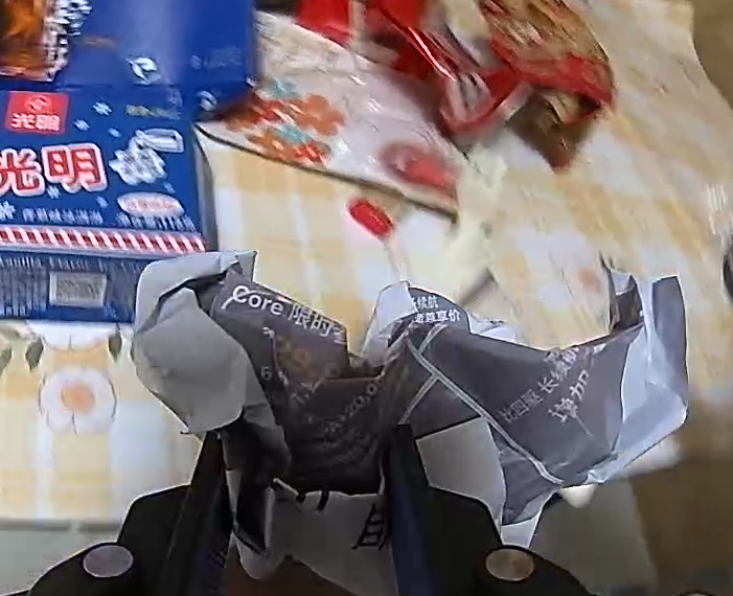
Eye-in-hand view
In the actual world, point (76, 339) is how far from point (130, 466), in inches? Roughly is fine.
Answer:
2 inches
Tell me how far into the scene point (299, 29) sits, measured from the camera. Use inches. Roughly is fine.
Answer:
14 inches
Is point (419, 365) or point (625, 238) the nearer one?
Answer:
Point (419, 365)
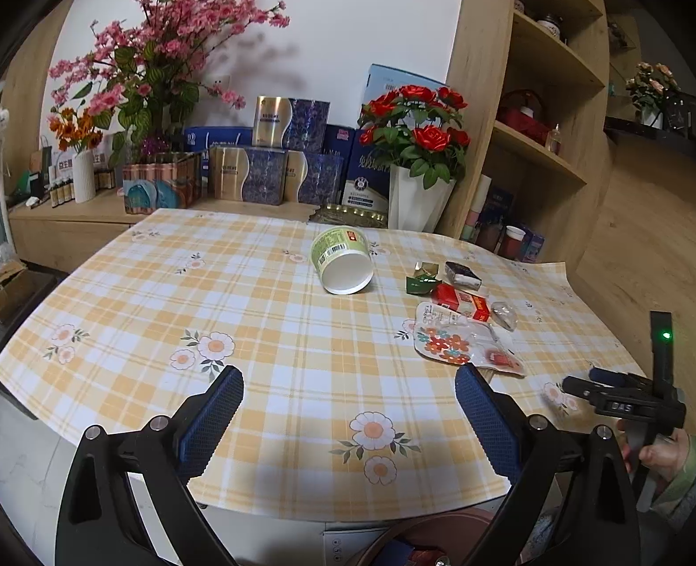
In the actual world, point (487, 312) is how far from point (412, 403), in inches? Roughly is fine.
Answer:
8 inches
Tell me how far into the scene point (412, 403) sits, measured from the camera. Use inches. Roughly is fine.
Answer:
9 inches
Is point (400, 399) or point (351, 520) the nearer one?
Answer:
Point (351, 520)
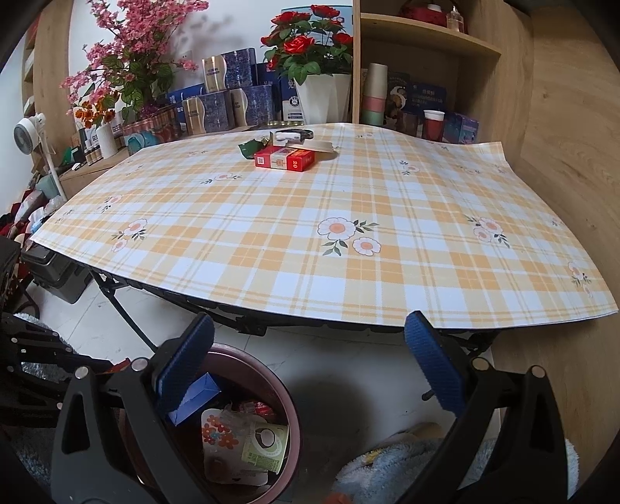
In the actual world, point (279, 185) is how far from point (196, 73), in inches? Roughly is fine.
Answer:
41 inches
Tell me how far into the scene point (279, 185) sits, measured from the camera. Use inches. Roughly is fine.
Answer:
13 inches
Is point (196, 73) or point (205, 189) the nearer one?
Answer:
Point (205, 189)
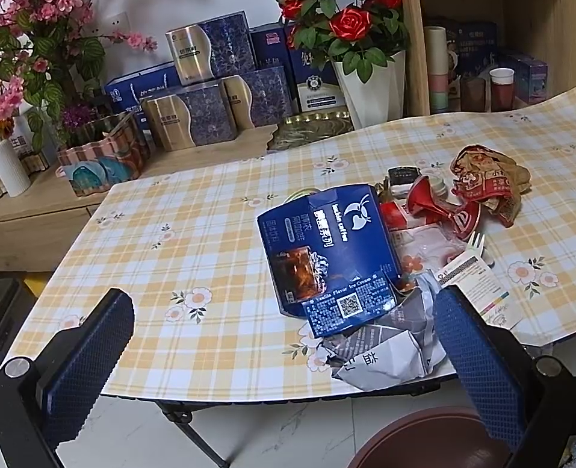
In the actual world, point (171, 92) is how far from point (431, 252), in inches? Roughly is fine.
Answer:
32 inches
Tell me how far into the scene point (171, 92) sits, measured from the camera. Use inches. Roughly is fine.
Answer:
36 inches
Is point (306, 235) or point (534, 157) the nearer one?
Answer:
Point (306, 235)
